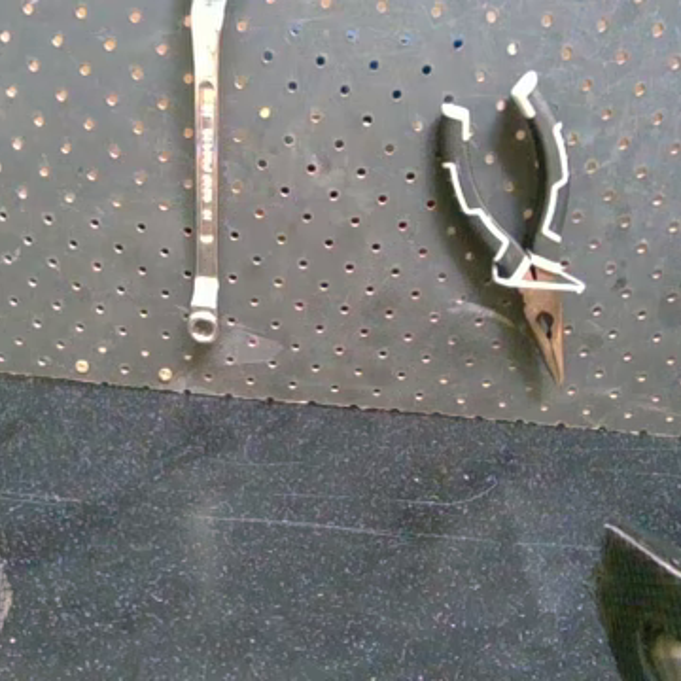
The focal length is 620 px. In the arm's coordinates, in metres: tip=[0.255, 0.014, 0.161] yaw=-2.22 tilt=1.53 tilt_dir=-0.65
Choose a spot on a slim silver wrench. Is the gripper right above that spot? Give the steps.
Slim silver wrench: pixel (205, 31)
Going straight down, the gripper lands: below the image
Error right in the image ≈ -0.059 m
Error up in the image ≈ 0.249 m
Image right, in the arm's axes = (cos(yaw), sin(yaw)) = (cos(-2.22), sin(-2.22)) = (-0.605, -0.797)
Image up, in the arm's axes = (-sin(yaw), cos(yaw)) = (0.797, -0.605)
Move = error right × image right + error up × image up = -0.059 × (-0.605, -0.797) + 0.249 × (0.797, -0.605) = (0.234, -0.104) m
New position = tip + move = (0.255, 0.014) + (0.234, -0.104) = (0.489, -0.090) m
Length of the move = √(0.234² + (-0.104)²) = 0.256 m
Lined up (within 0.02 m)? 0.256 ≥ 0.02, so no
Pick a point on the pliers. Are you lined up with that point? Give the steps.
Pliers: pixel (528, 271)
Going straight down, the gripper lands: below the image
Error right in the image ≈ 0.115 m
Error up in the image ≈ 0.238 m
Image right, in the arm's axes = (cos(yaw), sin(yaw)) = (cos(-2.22), sin(-2.22)) = (-0.605, -0.797)
Image up, in the arm's axes = (-sin(yaw), cos(yaw)) = (0.797, -0.605)
Move = error right × image right + error up × image up = 0.115 × (-0.605, -0.797) + 0.238 × (0.797, -0.605) = (0.120, -0.236) m
New position = tip + move = (0.255, 0.014) + (0.120, -0.236) = (0.375, -0.222) m
Length of the move = √(0.120² + (-0.236)²) = 0.265 m
Lined up (within 0.02 m)? 0.265 ≥ 0.02, so no
